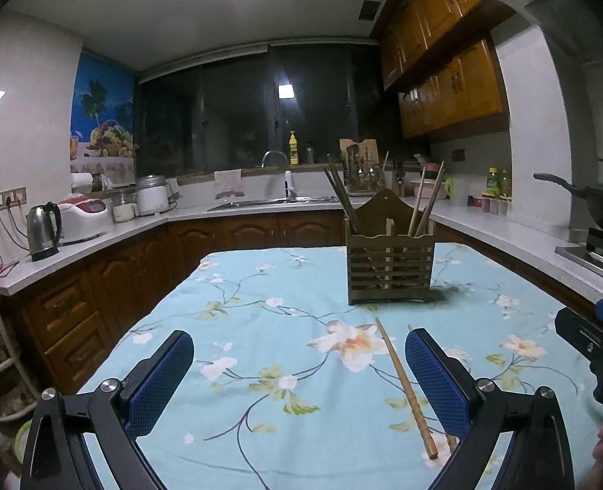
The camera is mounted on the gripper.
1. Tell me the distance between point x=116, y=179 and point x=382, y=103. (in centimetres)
237.6
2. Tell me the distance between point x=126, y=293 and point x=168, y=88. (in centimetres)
199.9
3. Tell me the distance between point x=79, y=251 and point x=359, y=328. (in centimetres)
104.3
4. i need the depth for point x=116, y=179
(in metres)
1.734
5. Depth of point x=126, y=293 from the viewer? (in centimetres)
103.6
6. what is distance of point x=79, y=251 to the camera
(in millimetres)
739
